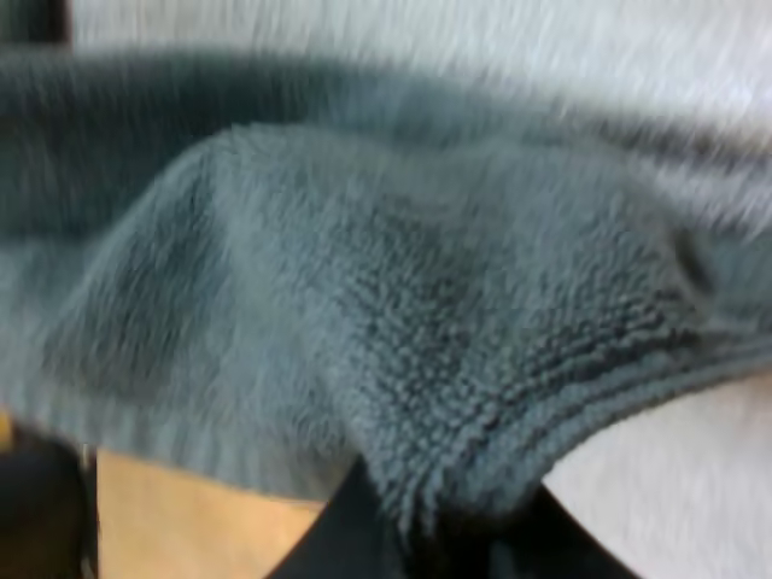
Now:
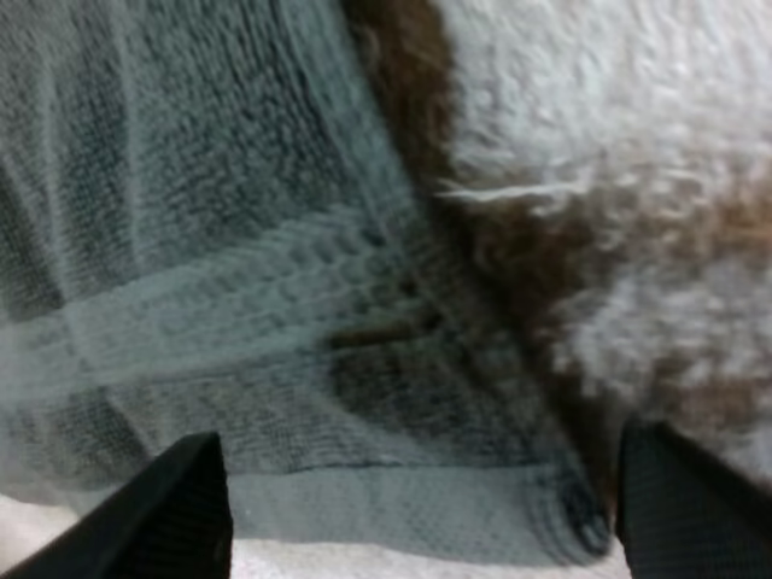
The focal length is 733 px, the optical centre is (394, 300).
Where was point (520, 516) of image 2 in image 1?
out of view
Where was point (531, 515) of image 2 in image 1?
out of view
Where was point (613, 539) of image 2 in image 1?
out of view
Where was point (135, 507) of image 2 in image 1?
on the gripper
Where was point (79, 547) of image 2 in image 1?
on the gripper
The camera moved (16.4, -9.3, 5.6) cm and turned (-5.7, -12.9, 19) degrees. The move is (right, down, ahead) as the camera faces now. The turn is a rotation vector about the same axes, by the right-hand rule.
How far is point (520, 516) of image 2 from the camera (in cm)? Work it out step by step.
In image 1: out of view, so can't triangulate
Estimated depth ≈ 13.2 cm
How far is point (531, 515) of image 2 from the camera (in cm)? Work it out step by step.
In image 1: out of view, so can't triangulate
Estimated depth ≈ 13.0 cm
